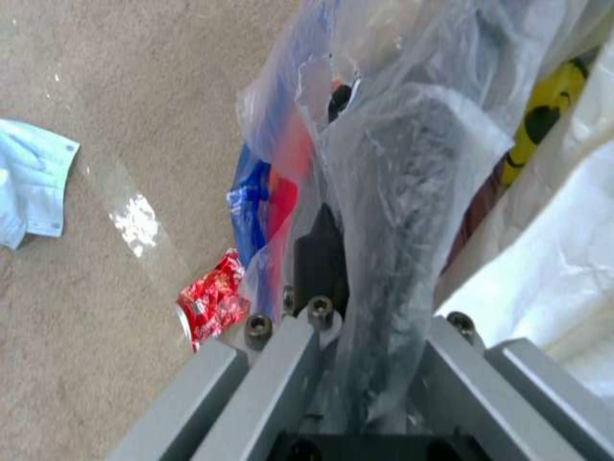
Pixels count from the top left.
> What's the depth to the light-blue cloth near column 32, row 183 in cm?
Measured from the camera, the light-blue cloth near column 32, row 183 is 34.1 cm away.
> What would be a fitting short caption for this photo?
Gripper holding clear plastic above carpet
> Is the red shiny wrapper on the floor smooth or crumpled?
The red wrapper is crumpled.
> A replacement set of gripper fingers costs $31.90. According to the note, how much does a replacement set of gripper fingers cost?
$31.90
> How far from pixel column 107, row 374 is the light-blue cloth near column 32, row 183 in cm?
The actual distance between the light-blue cloth near column 32, row 183 and pixel column 107, row 374 is close to 18.2 cm.
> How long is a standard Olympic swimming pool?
50 metres
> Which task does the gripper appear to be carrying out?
Picking up litter
